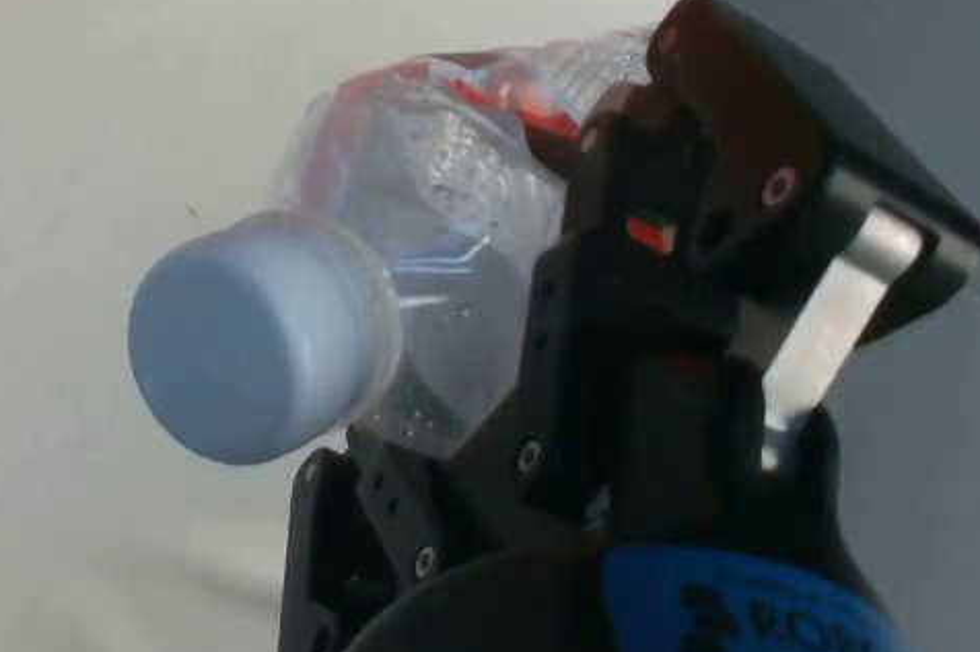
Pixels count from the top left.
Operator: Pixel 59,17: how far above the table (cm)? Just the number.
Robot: 0.0
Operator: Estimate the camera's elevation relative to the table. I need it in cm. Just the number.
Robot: 42.7
